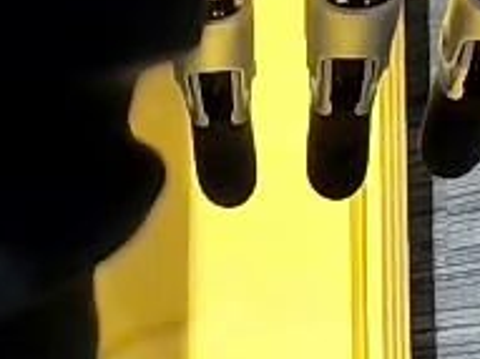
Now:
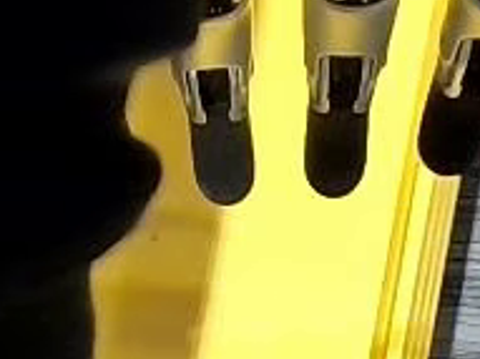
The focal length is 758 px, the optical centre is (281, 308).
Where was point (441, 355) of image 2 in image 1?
out of view
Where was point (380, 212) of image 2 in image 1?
[339, 302]
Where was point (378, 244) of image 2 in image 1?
[343, 334]
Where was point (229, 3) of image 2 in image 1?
on the gripper
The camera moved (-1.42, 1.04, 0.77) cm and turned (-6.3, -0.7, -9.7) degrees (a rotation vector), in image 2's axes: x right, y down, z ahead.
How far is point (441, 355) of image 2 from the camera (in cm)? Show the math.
Match in image 1: out of view, so can't triangulate
Depth by eye ≈ 63.2 cm
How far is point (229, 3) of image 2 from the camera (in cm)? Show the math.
Match in image 1: it moves with the camera, so can't triangulate
Depth by eye ≈ 10.9 cm
